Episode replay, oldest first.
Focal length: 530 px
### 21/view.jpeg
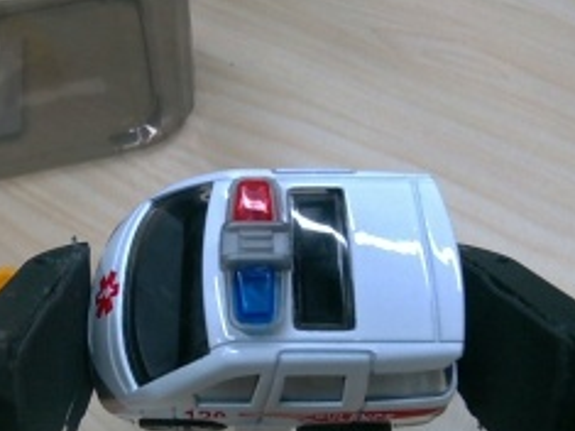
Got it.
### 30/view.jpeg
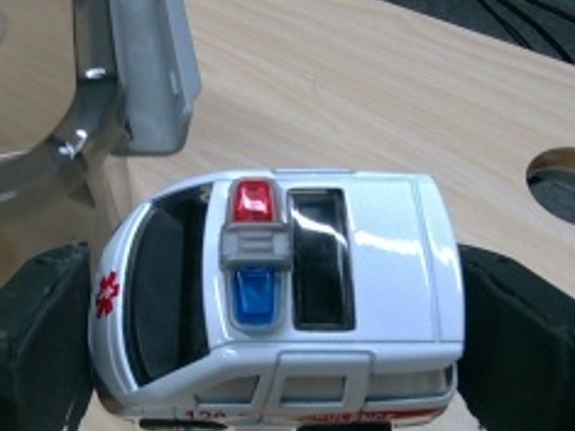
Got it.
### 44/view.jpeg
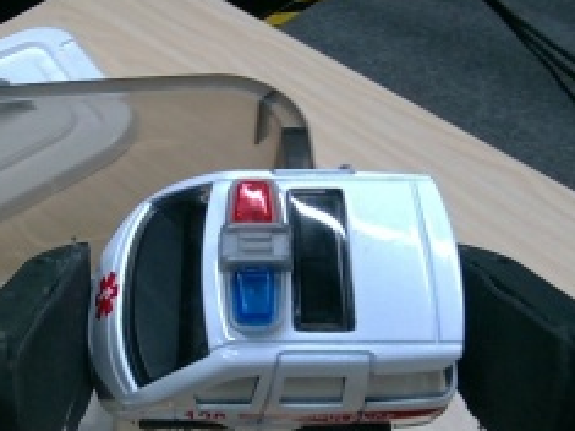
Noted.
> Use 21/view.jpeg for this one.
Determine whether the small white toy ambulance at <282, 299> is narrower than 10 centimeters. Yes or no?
yes
